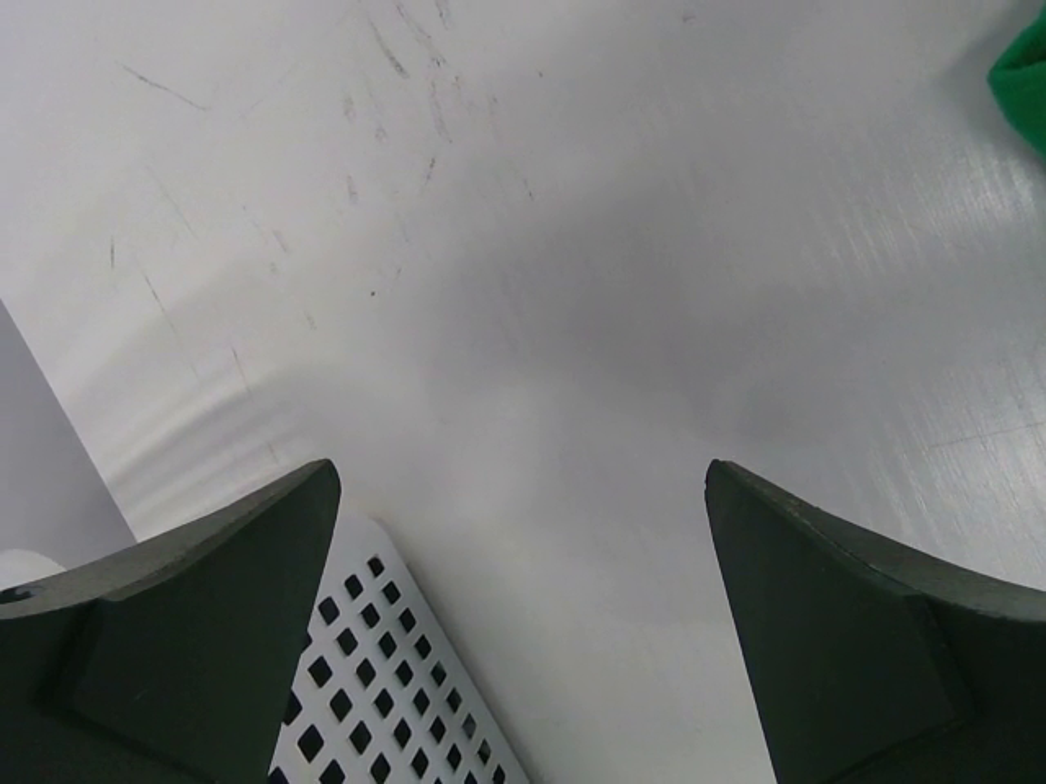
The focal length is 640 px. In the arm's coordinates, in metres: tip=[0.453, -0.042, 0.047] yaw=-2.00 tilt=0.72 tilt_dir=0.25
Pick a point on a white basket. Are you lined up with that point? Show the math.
White basket: at (386, 706)
Going straight down, the gripper lands at: (580, 426)
Error right in the image ≈ -0.040 m
Error up in the image ≈ -0.081 m
Image right, in the arm's axes = (cos(yaw), sin(yaw)) = (cos(-2.00), sin(-2.00)) = (-0.416, -0.909)
Image up, in the arm's axes = (-sin(yaw), cos(yaw)) = (0.909, -0.416)
Move = error right × image right + error up × image up = -0.040 × (-0.416, -0.909) + (-0.081) × (0.909, -0.416) = (-0.057, 0.070) m
New position = tip + move = (0.453, -0.042) + (-0.057, 0.070) = (0.396, 0.028) m
Length of the move = √((-0.057)² + 0.070²) = 0.090 m
Lined up (within 0.02 m)? 0.090 ≥ 0.02, so no
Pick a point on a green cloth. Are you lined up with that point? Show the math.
Green cloth: at (1019, 74)
Going straight down, the gripper lands at: (580, 426)
Error right in the image ≈ 0.081 m
Error up in the image ≈ 0.081 m
Image right, in the arm's axes = (cos(yaw), sin(yaw)) = (cos(-2.00), sin(-2.00)) = (-0.416, -0.909)
Image up, in the arm's axes = (-sin(yaw), cos(yaw)) = (0.909, -0.416)
Move = error right × image right + error up × image up = 0.081 × (-0.416, -0.909) + 0.081 × (0.909, -0.416) = (0.040, -0.107) m
New position = tip + move = (0.453, -0.042) + (0.040, -0.107) = (0.493, -0.149) m
Length of the move = √(0.040² + (-0.107)²) = 0.114 m
Lined up (within 0.02 m)? 0.114 ≥ 0.02, so no
